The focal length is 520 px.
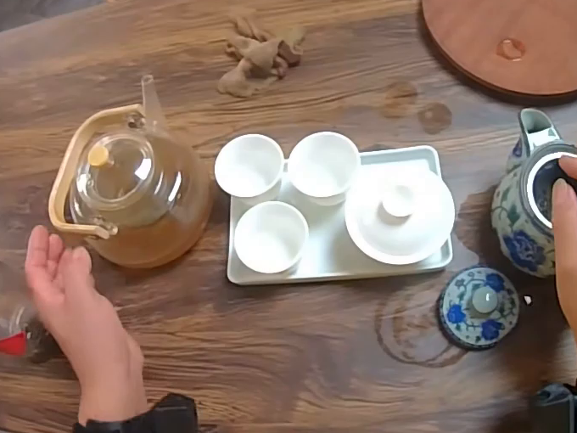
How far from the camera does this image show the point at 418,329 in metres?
0.452

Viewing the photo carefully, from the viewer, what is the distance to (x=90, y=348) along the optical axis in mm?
367

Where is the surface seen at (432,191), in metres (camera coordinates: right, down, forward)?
(0.122, -0.019, 0.429)

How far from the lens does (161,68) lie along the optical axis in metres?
0.623

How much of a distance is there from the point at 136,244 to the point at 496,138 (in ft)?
1.223

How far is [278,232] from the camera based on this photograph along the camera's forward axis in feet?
1.485

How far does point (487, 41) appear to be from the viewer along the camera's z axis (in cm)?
53.3

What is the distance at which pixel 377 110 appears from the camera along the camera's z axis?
544 mm

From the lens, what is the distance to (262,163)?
1.587 ft

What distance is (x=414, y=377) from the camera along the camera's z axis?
1.430 ft

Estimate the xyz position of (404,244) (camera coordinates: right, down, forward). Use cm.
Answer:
(9.6, 2.4, 42.5)

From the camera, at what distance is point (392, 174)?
0.441m

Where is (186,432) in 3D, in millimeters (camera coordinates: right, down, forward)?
(-75, 170, 377)

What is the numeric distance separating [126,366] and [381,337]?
21.8cm
